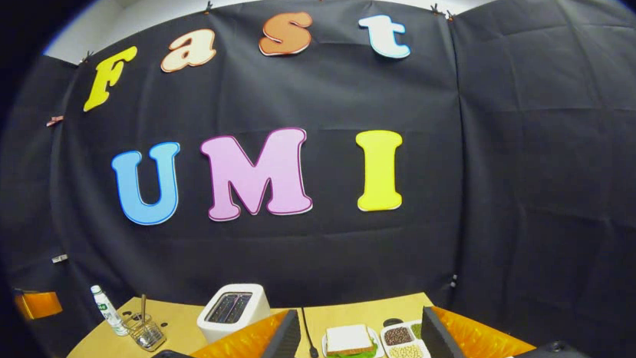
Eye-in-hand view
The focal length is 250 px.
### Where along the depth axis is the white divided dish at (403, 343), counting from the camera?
426 mm

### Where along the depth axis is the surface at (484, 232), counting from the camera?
771 mm

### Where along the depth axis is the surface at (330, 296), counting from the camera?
835 mm

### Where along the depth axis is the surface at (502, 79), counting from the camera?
680 mm

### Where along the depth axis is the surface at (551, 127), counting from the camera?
503 mm

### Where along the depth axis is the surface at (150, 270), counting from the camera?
772 mm

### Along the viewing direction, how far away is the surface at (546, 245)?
507 mm

